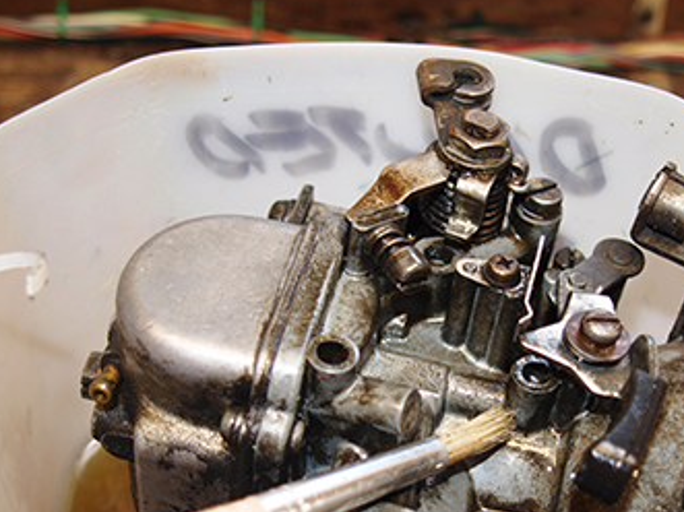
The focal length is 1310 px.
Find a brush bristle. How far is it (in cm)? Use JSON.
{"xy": [480, 434], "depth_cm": 24.1}
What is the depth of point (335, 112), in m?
0.302
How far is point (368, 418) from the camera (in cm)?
23.2
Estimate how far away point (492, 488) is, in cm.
25.2
